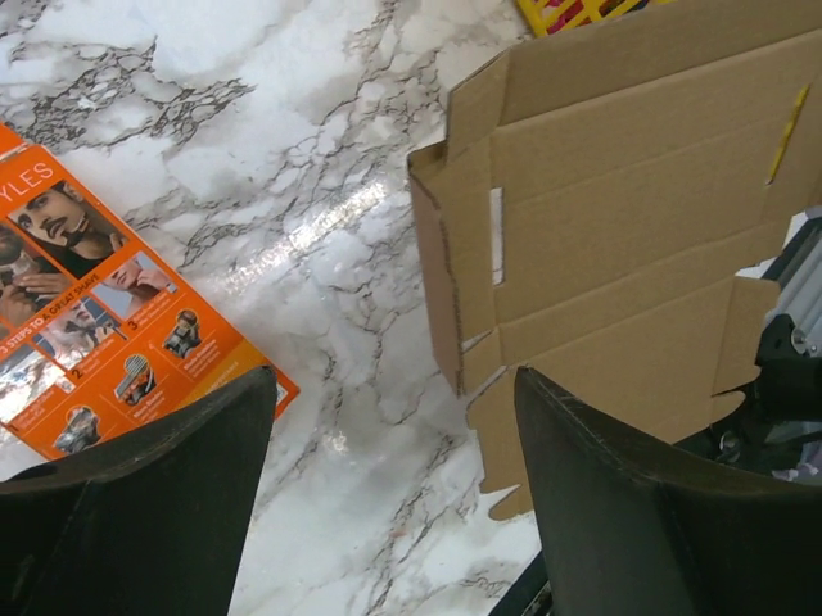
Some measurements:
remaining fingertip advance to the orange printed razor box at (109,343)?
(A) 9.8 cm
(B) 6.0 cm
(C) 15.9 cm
(B) 6.0 cm
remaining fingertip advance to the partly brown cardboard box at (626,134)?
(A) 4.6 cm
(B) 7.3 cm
(B) 7.3 cm
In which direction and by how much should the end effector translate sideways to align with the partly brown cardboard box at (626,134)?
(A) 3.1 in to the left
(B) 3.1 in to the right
(B) 3.1 in to the right
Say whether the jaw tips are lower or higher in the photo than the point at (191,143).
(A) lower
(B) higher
(A) lower
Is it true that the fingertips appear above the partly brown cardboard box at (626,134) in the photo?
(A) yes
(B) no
(B) no
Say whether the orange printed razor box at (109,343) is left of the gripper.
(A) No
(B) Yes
(B) Yes
